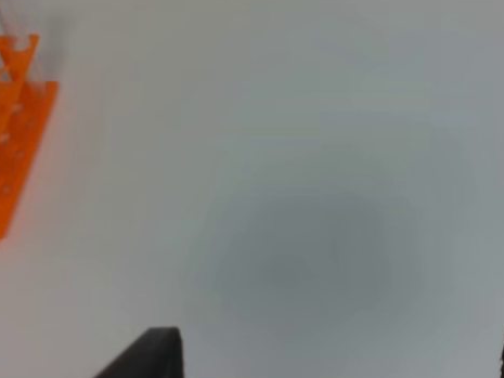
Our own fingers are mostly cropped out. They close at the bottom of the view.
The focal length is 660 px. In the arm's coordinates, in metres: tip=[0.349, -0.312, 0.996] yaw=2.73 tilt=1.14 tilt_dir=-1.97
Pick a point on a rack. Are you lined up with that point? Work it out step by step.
Rack: at (0, 150)
Spot straight below the gripper: below the picture
Gap right in the picture ≈ -0.230 m
Gap up in the picture ≈ 0.299 m
Picture right, in the arm's axes = (cos(yaw), sin(yaw)) = (cos(2.73), sin(2.73)) = (-0.916, 0.400)
Picture up, in the arm's axes = (-sin(yaw), cos(yaw)) = (-0.400, -0.916)
Move = gap right * picture right + gap up * picture up = -0.230 * (-0.916, 0.400) + 0.299 * (-0.400, -0.916) = (0.091, -0.366) m
New position = tip + move = (0.349, -0.312) + (0.091, -0.366) = (0.440, -0.678) m
Distance to move = sqrt(0.091^2 + (-0.366)^2) = 0.377 m
Lined up (within 0.02 m)? 0.377 >= 0.02, so no
